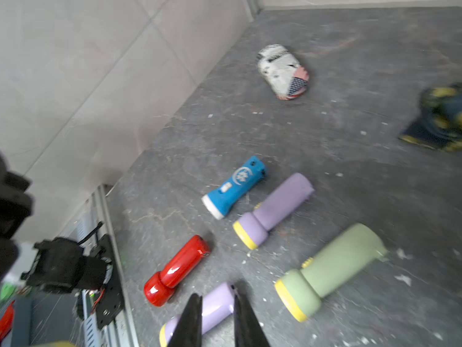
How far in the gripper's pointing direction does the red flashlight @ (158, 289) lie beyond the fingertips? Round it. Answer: 0.17m.
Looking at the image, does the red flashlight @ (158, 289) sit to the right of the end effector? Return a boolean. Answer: False
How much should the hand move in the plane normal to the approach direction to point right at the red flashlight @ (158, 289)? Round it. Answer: 0.10m to the left / 0.20m down.
